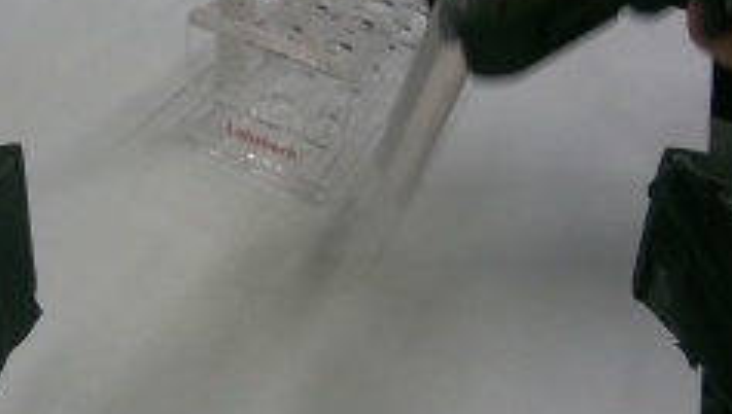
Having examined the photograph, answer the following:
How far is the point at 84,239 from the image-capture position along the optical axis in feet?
0.888

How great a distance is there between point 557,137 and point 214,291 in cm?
21.3

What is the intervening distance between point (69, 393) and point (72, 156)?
0.124m

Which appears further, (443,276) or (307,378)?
(443,276)

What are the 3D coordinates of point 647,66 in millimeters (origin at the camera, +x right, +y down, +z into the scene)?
(179, -92, 455)

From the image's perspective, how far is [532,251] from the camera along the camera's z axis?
12.47 inches

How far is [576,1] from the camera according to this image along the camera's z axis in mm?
171

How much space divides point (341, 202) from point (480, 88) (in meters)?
0.136

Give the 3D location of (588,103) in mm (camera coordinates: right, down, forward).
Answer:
(129, -62, 412)

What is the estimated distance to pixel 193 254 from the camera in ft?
0.909

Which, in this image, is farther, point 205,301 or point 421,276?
point 421,276

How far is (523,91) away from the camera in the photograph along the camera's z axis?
1.344 ft

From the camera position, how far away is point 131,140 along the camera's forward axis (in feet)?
1.042

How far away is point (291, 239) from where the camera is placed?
0.293 metres

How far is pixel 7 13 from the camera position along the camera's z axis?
37.4 cm

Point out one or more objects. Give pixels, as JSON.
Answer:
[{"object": "clear rack", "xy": [298, 112]}]

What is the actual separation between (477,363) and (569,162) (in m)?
0.145

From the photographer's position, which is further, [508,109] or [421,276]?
[508,109]
